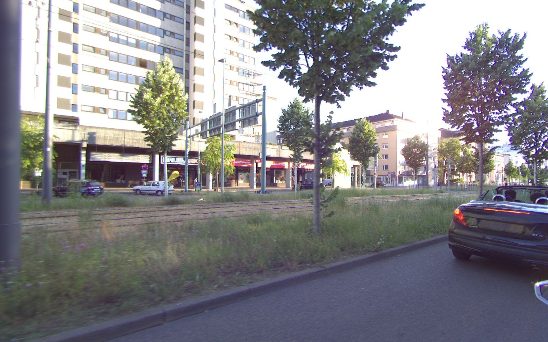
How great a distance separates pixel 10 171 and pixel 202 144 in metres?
34.3

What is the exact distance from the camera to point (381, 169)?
74.6m

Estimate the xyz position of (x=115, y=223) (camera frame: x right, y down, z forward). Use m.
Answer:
(-4.21, 1.26, 7.34)

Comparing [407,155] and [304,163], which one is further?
[304,163]

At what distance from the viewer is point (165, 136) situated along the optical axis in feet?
50.0

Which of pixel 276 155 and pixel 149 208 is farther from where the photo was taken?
pixel 276 155

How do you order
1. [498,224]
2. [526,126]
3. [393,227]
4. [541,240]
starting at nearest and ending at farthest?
[541,240]
[498,224]
[393,227]
[526,126]

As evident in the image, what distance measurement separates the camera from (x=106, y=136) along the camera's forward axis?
3003 cm

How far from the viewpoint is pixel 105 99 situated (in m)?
41.2

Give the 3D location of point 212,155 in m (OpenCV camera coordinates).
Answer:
(-7.08, -1.90, 31.35)

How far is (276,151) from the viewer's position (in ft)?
145

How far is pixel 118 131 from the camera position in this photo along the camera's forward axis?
101 ft

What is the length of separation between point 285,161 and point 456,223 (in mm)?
42356

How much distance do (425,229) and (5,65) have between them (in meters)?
8.12

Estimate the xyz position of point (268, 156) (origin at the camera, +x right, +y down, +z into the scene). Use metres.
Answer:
(-1.44, -2.88, 51.65)

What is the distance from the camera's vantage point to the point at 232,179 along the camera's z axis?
155 feet

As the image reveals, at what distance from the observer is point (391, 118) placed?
73952 millimetres

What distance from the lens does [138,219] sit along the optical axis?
26.6 ft

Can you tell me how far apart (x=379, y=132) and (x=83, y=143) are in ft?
219

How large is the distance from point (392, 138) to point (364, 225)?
71.9 m

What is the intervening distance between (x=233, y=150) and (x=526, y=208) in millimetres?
36664

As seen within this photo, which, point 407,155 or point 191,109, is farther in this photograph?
point 191,109

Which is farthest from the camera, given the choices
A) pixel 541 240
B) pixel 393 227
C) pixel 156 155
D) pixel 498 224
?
pixel 156 155
